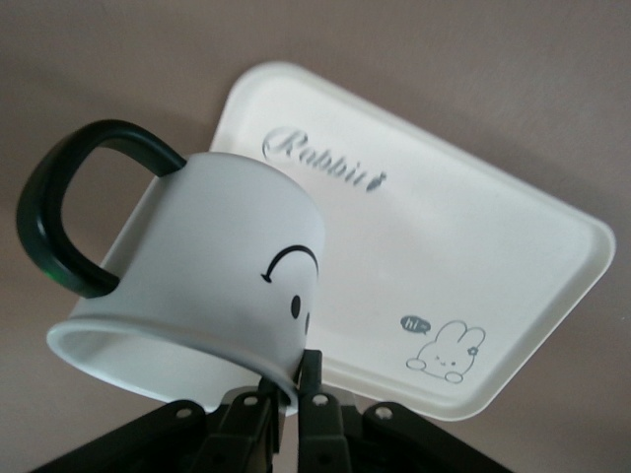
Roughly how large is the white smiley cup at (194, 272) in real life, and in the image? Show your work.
Physical size ≈ 10.5 cm
Edge pixels: (19, 234), (313, 298)
Size in the image = √((313 − 19)² + (298 − 234)²) = 301 px
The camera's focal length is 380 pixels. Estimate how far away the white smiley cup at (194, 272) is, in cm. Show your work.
Depth = focal length × physical size ÷ size in the image = 380 × 10.5 ÷ 301 = 13.3 cm
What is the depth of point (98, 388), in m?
0.342
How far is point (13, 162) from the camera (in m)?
0.257
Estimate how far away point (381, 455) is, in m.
0.107
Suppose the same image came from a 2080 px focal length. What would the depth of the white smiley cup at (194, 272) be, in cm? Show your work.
Depth = focal length × physical size ÷ size in the image = 2080 × 10.5 ÷ 301 = 72.6 cm
